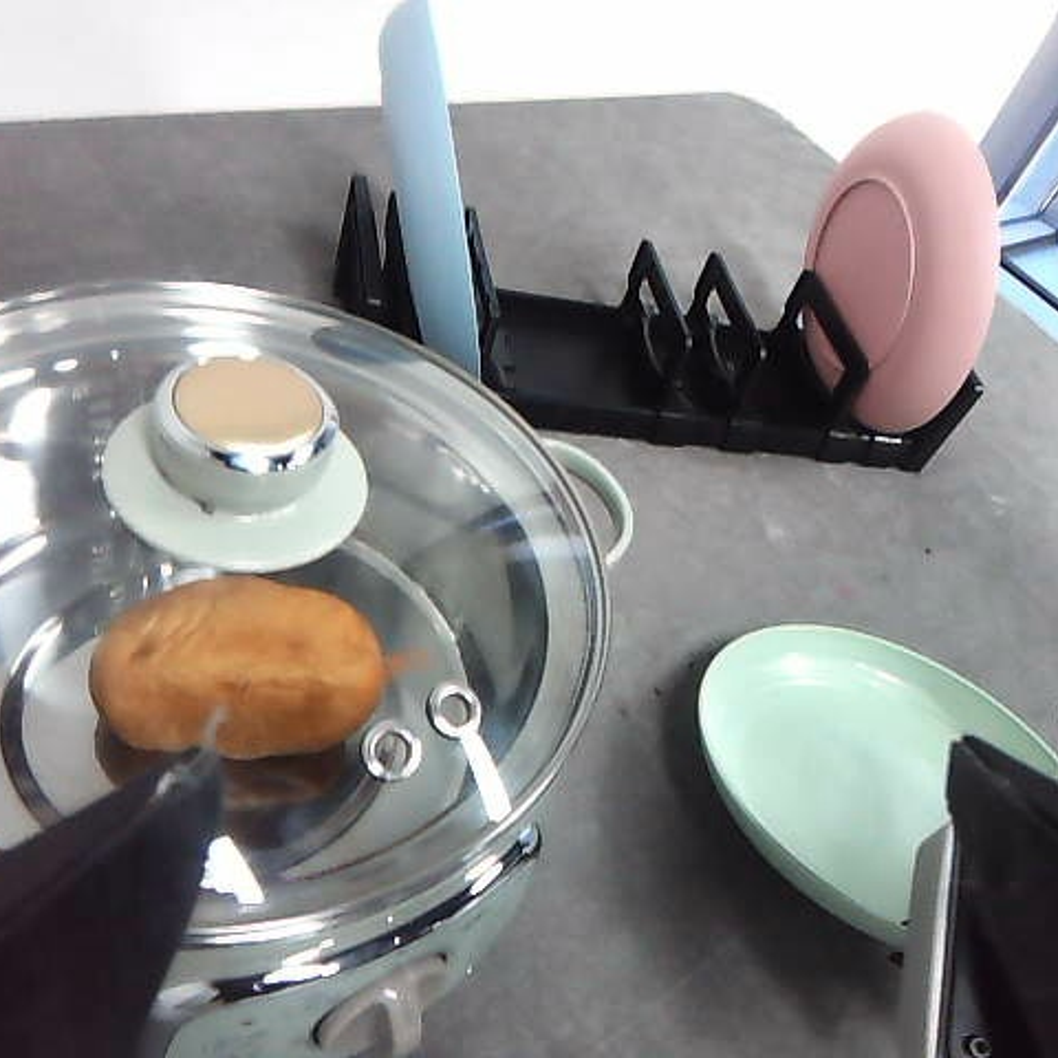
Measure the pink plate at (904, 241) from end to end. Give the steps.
Real size ≈ 17.1 cm
Opposite edges: (870, 134), (954, 392)
Apparent size = √((954 − 870)² + (392 − 134)²) = 271 px
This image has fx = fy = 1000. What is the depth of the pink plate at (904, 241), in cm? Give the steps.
Depth = focal length × real size / apparent size = 1000 × 17.1 / 271 = 63.1 cm
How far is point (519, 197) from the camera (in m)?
0.80
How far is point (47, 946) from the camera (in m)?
0.08
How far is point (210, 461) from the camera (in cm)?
25.9
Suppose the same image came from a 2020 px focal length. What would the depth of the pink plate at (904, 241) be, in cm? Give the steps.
Depth = focal length × real size / apparent size = 2020 × 17.1 / 271 = 127.5 cm
